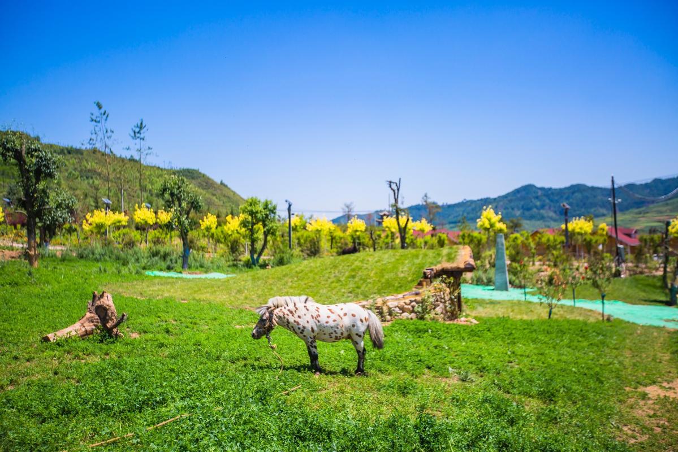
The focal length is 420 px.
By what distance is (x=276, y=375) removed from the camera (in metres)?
7.04

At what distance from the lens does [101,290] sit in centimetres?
1399

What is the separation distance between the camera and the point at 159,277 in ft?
63.9

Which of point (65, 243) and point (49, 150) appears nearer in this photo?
point (49, 150)

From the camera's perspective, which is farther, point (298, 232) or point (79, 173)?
point (79, 173)

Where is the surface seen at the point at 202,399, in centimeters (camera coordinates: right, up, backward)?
(-196, -248, -597)

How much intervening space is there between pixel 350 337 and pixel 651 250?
46.3 metres

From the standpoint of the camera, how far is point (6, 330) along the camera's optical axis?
912 centimetres

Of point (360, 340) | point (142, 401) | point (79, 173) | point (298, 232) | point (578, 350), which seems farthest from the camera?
point (79, 173)

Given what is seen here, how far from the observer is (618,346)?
39.3 feet

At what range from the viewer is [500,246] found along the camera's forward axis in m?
23.6

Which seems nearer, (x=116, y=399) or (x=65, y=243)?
(x=116, y=399)

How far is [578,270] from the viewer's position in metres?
19.1

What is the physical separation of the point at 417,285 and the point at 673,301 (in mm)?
16542

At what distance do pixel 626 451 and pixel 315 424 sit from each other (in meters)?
4.62

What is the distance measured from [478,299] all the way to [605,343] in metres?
7.71

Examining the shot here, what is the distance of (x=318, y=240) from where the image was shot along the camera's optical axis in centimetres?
3525

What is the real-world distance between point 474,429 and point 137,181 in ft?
204

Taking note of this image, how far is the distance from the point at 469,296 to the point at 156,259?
57.0 ft

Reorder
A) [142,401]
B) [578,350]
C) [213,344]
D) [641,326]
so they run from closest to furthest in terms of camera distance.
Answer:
1. [142,401]
2. [213,344]
3. [578,350]
4. [641,326]

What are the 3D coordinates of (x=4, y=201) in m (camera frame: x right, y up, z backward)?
(-31.64, 2.27, -39.38)

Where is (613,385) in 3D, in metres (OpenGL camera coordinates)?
(5.82, -3.38, -8.82)

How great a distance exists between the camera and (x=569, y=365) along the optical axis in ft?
31.3
